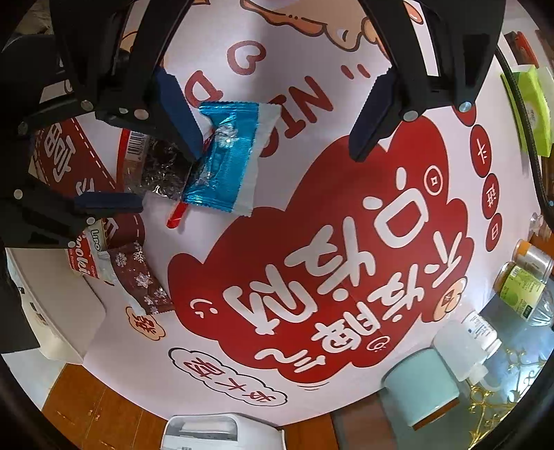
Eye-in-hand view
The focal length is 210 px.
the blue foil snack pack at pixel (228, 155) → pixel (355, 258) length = 13.3 cm.
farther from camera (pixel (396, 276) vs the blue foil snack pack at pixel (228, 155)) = Pixel (396, 276).
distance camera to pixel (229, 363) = 21.3 cm.
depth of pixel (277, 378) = 22.9 cm.
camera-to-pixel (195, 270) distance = 17.0 cm.
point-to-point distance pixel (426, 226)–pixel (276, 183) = 15.2 cm.
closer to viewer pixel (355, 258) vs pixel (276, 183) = Pixel (276, 183).
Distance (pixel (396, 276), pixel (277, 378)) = 20.5 cm.
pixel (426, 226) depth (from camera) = 17.2 cm.
